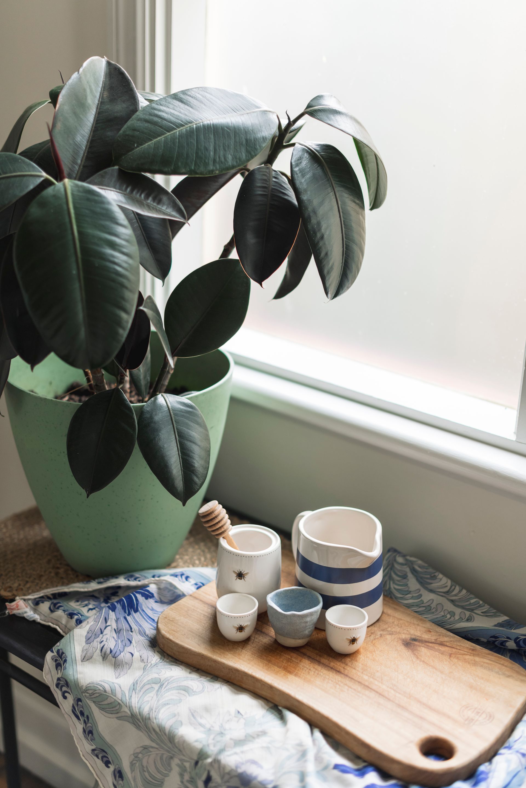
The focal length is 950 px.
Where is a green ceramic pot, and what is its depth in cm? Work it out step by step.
Location: (133, 494)
Edges: (79, 371), (126, 570)
Span in the image = √((126 - 79)² + (570 - 371)²) = 204 px
Actual span ≈ 22.8 cm
Distance = focal length × actual span / span in the image = 950 × 22.8 / 204 = 106.2 cm
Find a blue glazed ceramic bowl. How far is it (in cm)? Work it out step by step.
Location: (293, 614)
Edges: (288, 645), (297, 587)
Span in the image = √((297 - 288)² + (645 - 587)²) = 59 px
Actual span ≈ 5.9 cm
Distance = focal length × actual span / span in the image = 950 × 5.9 / 59 = 95.0 cm
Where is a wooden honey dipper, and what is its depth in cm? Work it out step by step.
Location: (217, 522)
Edges: (205, 503), (236, 549)
Span in the image = √((236 - 205)² + (549 - 503)²) = 55 px
Actual span ≈ 5.7 cm
Distance = focal length × actual span / span in the image = 950 × 5.7 / 55 = 98.5 cm
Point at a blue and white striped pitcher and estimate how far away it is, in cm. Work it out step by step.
Location: (339, 558)
Edges: (319, 509), (369, 622)
Span in the image = √((369 - 319)² + (622 - 509)²) = 124 px
Actual span ≈ 12.8 cm
Distance = focal length × actual span / span in the image = 950 × 12.8 / 124 = 98.1 cm
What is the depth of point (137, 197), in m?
0.849
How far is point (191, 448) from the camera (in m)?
0.941
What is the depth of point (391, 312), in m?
1.216
